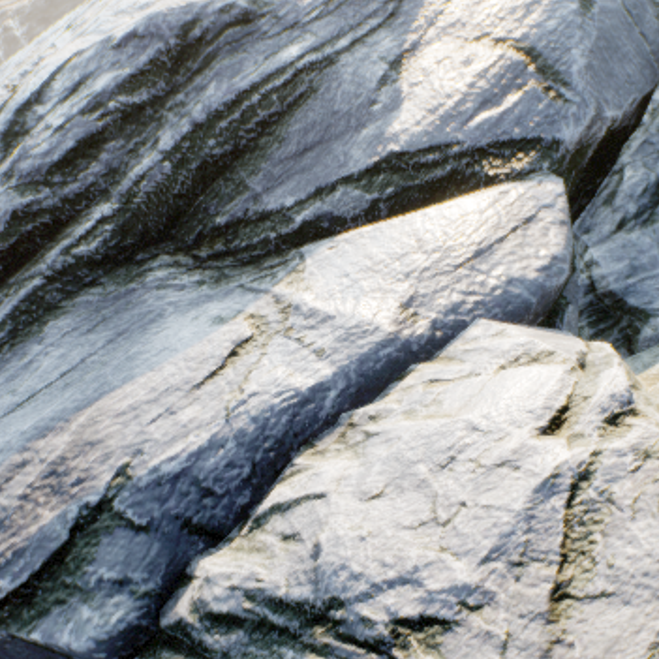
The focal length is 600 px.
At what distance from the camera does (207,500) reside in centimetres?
541

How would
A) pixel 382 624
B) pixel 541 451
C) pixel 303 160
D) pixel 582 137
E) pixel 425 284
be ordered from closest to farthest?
1. pixel 382 624
2. pixel 541 451
3. pixel 425 284
4. pixel 582 137
5. pixel 303 160

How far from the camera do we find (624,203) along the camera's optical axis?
8.34 metres

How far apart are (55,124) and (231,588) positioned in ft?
27.9

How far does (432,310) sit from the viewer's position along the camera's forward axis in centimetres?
583

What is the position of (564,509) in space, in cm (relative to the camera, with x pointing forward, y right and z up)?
(329, 132, -103)

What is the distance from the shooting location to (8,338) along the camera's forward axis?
891cm

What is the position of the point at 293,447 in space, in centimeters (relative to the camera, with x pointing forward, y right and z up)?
(544, -33, -111)

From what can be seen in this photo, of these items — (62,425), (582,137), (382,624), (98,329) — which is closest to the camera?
(382,624)

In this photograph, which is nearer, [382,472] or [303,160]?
[382,472]

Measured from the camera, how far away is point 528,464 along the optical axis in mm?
3579

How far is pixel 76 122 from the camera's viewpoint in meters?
10.0

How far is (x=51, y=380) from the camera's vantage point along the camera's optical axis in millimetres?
7846

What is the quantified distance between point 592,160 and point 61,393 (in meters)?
7.77

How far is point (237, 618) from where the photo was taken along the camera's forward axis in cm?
419

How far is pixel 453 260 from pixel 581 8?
478 cm

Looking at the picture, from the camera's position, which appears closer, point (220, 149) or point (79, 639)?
point (79, 639)

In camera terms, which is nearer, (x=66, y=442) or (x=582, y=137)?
(x=66, y=442)

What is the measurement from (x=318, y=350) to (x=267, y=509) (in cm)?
181

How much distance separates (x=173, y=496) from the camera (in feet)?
18.1

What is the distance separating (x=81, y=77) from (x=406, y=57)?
565 centimetres

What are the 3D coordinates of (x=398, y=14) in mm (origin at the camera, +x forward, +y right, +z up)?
(10253, 1118, 4992)

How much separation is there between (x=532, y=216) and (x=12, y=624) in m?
6.34
